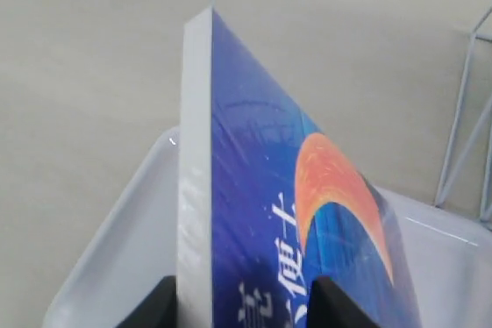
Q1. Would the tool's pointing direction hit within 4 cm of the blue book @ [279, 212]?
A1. yes

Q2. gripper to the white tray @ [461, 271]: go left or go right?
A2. In this image, the white tray @ [461, 271] sits on the gripper's right.

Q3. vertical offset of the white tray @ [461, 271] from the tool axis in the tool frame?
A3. The up/down move of the end effector in its own frame that lines it up with the white tray @ [461, 271] is 7.9 cm down.

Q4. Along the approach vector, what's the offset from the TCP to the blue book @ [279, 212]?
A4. Counting only the direction the gripper points, the blue book @ [279, 212] is ahead of the jaw tips by 2.2 cm.

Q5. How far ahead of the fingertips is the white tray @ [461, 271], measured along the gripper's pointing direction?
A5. For the fingertips to be even with the white tray @ [461, 271], the arm must advance 15.0 cm.

